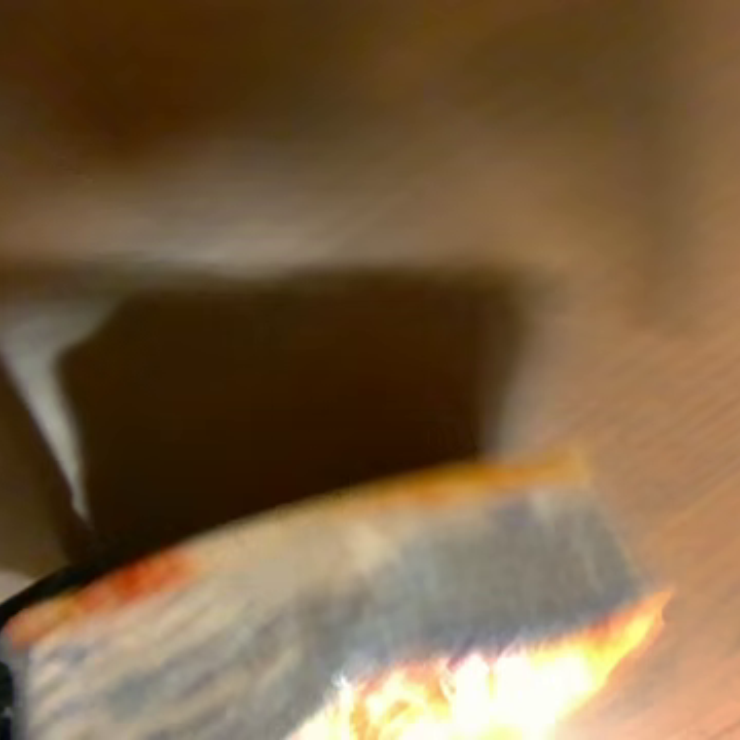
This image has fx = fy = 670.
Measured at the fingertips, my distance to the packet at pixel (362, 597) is 0.008 m.
